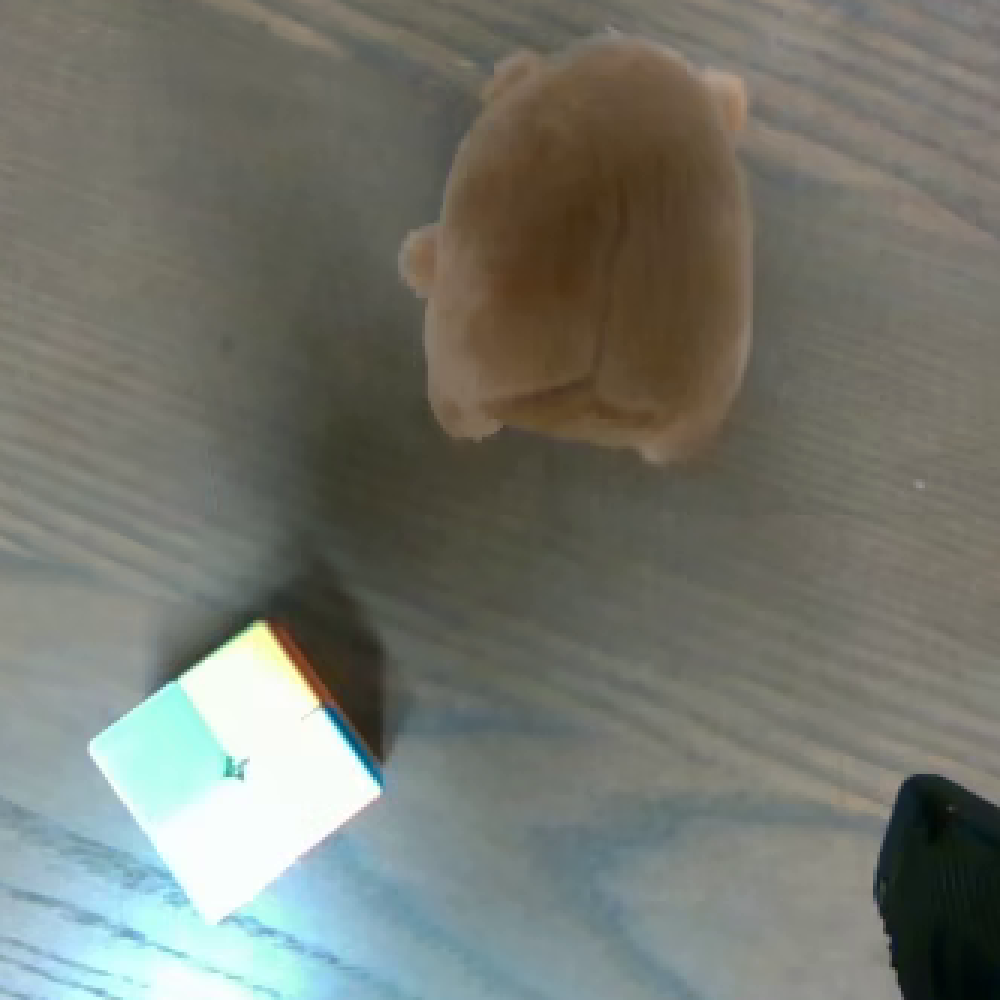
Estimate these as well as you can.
<question>If the image were wrongly displayed as its mirror image, which way would one look from the small multicoloured cube @ <233, 760> to find the plush @ <573, 269>, left or right?
1: left
2: right</question>
<answer>1</answer>
<question>If the small multicoloured cube @ <233, 760> were exchanged with the plush @ <573, 269>, would the small multicoloured cube @ <233, 760> have to travel rightward in the camera's view?
1: yes
2: no</question>
<answer>1</answer>
